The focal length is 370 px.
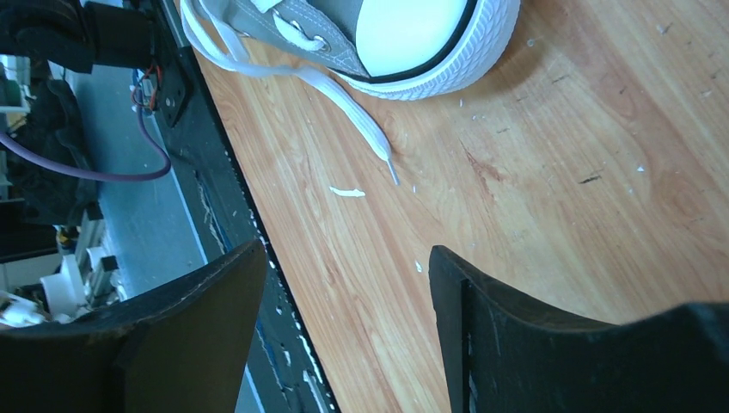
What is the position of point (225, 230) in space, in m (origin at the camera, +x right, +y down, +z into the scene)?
(-0.141, 0.027, 0.385)

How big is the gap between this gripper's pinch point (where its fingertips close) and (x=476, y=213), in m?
0.079

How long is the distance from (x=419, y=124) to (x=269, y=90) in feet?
0.488

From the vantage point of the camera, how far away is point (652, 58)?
13.4 cm

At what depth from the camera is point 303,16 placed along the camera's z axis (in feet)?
0.563

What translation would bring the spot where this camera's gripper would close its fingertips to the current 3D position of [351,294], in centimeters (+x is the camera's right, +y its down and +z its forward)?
(-0.1, 4.7, 11.7)

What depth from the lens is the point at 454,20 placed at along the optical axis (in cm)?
13.7

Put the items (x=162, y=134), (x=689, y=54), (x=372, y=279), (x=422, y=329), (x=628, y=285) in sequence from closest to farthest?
(x=689, y=54) < (x=628, y=285) < (x=422, y=329) < (x=372, y=279) < (x=162, y=134)

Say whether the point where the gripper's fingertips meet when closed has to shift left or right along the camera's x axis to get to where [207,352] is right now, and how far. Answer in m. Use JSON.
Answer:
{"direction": "left", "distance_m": 0.032}

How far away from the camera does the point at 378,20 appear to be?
0.156 m

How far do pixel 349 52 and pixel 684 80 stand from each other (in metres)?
0.128

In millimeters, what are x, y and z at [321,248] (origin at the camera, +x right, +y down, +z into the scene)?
(-30, 33, 281)

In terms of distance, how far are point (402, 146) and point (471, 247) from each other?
69mm

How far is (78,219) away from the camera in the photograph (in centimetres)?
76.6

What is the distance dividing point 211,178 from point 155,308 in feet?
1.080

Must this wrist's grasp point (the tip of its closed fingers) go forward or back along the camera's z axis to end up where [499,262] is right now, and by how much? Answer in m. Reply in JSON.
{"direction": "forward", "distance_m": 0.036}

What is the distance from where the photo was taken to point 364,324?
10.28 inches

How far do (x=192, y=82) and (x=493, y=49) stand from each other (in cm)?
34.2

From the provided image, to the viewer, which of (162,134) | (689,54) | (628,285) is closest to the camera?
(689,54)

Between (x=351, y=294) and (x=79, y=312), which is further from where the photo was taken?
(x=79, y=312)

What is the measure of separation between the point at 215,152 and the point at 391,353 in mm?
261

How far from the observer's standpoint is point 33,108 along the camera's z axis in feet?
2.241

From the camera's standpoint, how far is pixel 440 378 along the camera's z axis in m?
0.222

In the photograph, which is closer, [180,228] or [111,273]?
[180,228]

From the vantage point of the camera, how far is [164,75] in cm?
41.6

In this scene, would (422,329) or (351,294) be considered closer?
(422,329)

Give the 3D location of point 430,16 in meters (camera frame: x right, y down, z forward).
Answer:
(0.027, -0.073, 0.142)
